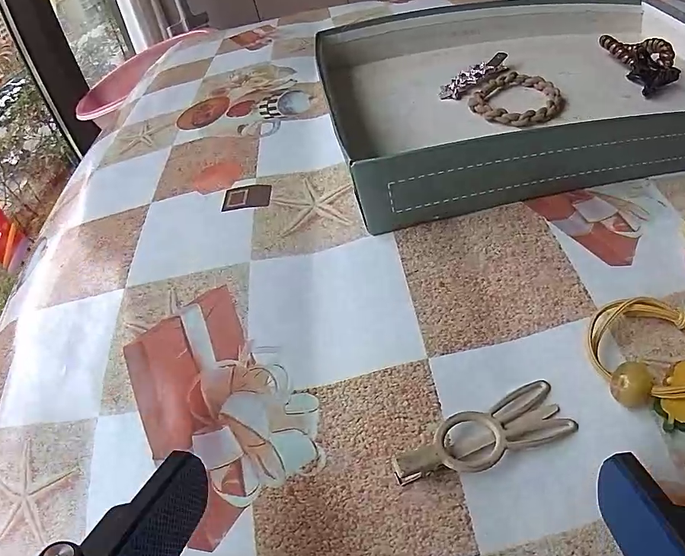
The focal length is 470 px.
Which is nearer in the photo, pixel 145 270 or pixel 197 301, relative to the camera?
pixel 197 301

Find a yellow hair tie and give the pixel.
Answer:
[662,363]

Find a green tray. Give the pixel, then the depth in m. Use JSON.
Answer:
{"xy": [587, 164], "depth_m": 0.181}

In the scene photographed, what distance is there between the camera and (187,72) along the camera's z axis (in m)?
0.418

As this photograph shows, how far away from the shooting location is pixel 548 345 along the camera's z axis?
14.4 cm

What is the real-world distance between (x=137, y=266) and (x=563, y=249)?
192mm

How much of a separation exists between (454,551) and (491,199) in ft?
0.459

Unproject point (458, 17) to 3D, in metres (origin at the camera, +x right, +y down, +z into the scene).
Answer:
(0.083, -0.207, 0.320)

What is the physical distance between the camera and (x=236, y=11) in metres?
1.330

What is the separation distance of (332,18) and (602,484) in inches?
20.42

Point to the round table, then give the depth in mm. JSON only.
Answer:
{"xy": [318, 294], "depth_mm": 182}

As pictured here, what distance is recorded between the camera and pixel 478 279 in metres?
0.172

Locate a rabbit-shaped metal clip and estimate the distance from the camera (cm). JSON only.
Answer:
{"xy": [484, 439], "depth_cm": 12.5}

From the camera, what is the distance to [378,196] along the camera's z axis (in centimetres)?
18.4

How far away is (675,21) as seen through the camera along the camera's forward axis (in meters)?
0.272

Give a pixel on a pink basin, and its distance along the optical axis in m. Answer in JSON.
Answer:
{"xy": [122, 84], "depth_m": 1.099}

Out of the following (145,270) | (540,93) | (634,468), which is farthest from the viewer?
(540,93)

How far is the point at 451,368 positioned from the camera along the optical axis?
0.147 m

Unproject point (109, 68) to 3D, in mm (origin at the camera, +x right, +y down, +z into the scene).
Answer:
(-763, -678, 1276)

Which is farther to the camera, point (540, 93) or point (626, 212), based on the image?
point (540, 93)

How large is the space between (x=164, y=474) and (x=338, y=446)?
6.0cm

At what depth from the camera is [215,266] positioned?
20.5cm
